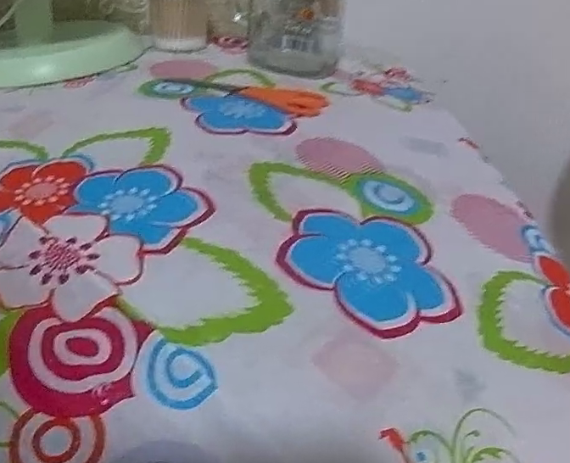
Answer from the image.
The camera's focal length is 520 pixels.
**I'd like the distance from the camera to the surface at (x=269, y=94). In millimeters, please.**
The depth is 391 mm.

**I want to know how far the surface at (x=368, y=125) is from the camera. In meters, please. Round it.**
Somewhere near 0.36 m.

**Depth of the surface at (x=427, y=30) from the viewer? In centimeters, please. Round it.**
Its depth is about 57 cm.

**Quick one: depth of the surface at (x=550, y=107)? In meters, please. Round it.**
About 0.62 m.

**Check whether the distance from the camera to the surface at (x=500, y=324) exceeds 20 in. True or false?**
False

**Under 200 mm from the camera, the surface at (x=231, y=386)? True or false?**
True

